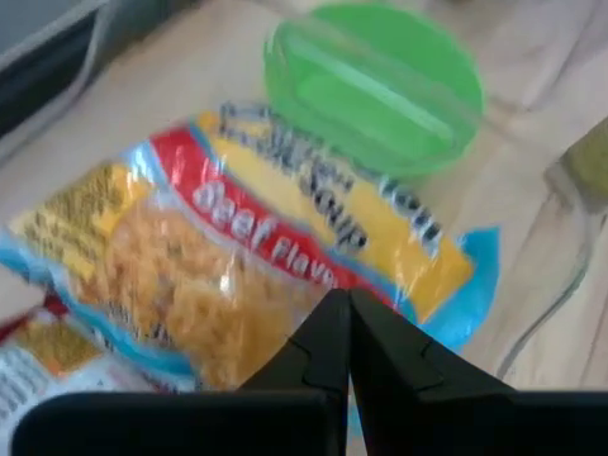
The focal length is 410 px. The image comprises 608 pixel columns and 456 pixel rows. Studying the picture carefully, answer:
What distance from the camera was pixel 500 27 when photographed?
1.051ft

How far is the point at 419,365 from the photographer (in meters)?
0.064

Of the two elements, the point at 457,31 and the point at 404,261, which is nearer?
the point at 404,261

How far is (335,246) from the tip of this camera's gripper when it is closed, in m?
0.019

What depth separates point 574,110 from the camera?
292 millimetres

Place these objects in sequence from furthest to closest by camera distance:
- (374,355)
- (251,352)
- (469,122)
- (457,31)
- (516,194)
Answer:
(457,31)
(516,194)
(469,122)
(251,352)
(374,355)

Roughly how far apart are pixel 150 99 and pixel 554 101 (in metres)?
0.279

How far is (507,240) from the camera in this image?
0.239 m

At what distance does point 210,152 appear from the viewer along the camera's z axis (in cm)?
13.1

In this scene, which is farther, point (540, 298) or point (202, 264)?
point (540, 298)

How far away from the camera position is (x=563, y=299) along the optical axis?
228mm

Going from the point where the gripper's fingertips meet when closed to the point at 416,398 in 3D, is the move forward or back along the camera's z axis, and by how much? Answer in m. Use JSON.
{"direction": "back", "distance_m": 0.052}

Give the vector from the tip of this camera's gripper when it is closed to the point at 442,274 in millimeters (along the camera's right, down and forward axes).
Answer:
(31, -5, 19)

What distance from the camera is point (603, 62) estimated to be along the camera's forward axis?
1.050ft

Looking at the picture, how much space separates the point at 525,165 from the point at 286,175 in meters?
0.204

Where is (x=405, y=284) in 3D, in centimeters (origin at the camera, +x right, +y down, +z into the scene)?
(3.1, 1.7, 12.4)

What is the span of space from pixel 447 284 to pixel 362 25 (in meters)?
0.187

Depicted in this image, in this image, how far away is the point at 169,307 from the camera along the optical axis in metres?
0.112

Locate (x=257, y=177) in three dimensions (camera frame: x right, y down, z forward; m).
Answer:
(-0.014, -0.015, 0.127)

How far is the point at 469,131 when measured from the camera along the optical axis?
21.9cm

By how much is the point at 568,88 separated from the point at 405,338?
0.316 meters

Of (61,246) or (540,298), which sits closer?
(61,246)

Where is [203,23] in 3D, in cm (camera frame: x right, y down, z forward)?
(-6.8, -13.8, 27.8)

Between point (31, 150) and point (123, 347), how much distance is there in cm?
16.1

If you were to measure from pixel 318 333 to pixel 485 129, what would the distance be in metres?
0.246

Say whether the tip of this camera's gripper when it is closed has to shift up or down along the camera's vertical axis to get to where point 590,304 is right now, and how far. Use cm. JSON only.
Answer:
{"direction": "down", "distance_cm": 2.4}

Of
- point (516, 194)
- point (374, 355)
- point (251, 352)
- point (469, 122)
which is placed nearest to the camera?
point (374, 355)
